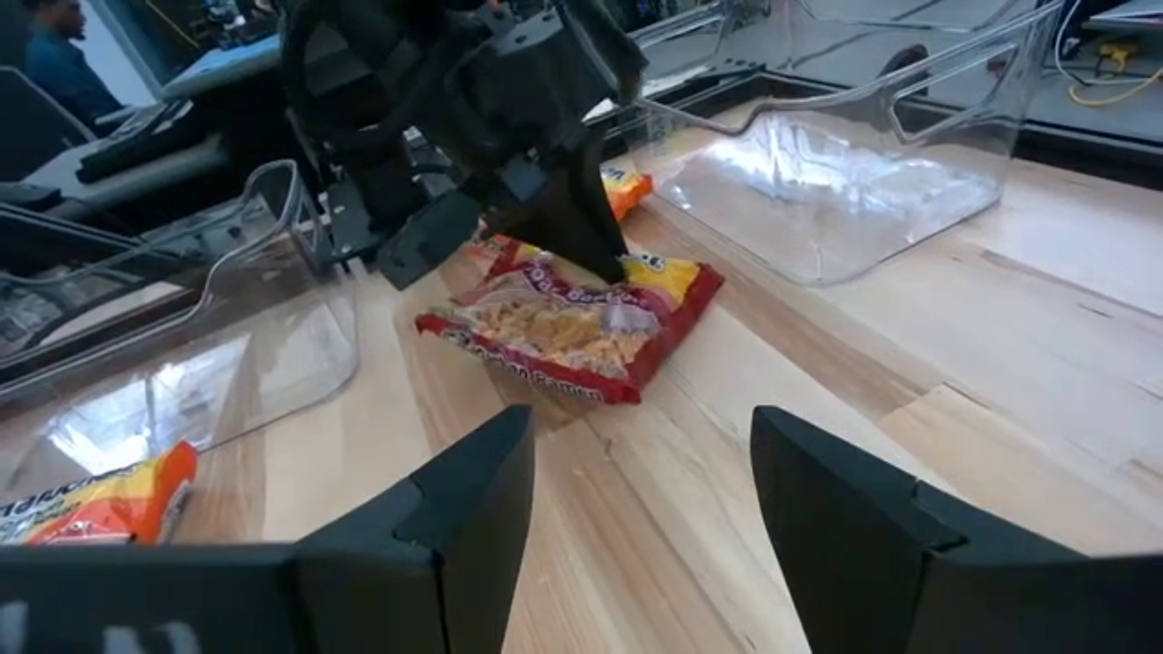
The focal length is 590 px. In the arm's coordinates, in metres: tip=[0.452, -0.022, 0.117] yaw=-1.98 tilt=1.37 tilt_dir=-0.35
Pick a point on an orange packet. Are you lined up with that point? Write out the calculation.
Orange packet: at (119, 507)
Going straight down, the gripper lands: below the image
Error right in the image ≈ -0.279 m
Error up in the image ≈ 0.116 m
Image right, in the arm's axes = (cos(yaw), sin(yaw)) = (cos(-1.98), sin(-1.98)) = (-0.398, -0.917)
Image up, in the arm's axes = (-sin(yaw), cos(yaw)) = (0.917, -0.398)
Move = error right × image right + error up × image up = -0.279 × (-0.398, -0.917) + 0.116 × (0.917, -0.398) = (0.217, 0.210) m
Target = tip + move = (0.452, -0.022) + (0.217, 0.210) = (0.669, 0.188) m
Distance to move = √(0.217² + 0.210²) = 0.302 m
Lined up (within 0.02 m)? 0.302 ≥ 0.02, so no
